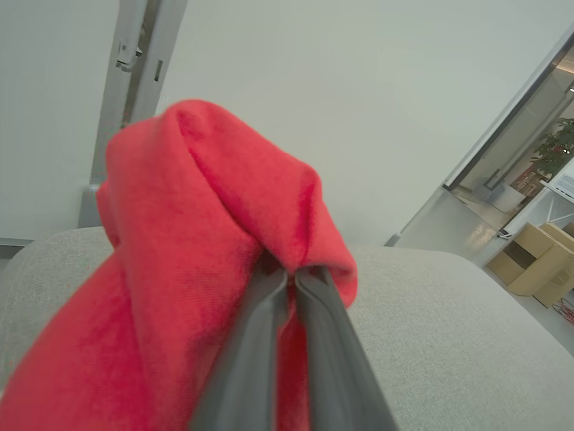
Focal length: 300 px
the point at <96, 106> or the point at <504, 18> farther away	The point at <504, 18>
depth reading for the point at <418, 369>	0.373 m
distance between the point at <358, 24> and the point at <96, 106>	0.518 m
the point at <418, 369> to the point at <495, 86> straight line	0.879 m
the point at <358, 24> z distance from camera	0.583 m
